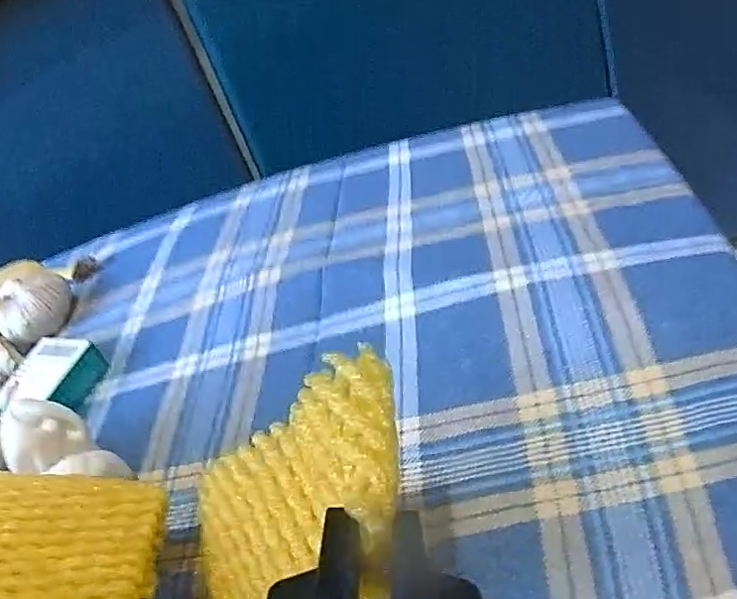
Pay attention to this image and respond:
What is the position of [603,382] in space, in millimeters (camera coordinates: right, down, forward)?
(81, 27, 197)

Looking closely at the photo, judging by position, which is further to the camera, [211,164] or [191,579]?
[211,164]

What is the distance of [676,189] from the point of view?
270mm

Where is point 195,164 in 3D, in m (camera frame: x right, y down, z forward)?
(-0.185, -0.149, 0.630)

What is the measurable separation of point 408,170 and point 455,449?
0.211 meters

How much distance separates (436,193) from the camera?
330mm

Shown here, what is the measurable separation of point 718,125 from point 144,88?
812mm

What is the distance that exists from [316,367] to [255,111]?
0.448m

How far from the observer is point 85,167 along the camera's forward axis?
0.589 metres

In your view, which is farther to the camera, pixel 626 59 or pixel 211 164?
pixel 626 59

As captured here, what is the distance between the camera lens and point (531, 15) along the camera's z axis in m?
0.648

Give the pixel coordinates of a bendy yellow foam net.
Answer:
(296, 497)

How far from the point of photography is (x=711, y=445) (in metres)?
0.164

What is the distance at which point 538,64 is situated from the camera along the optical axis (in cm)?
68.7

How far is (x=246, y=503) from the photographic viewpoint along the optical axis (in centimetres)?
16.4

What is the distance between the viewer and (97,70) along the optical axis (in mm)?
543

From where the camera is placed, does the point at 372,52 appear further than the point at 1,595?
Yes

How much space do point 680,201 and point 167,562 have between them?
27.1 centimetres
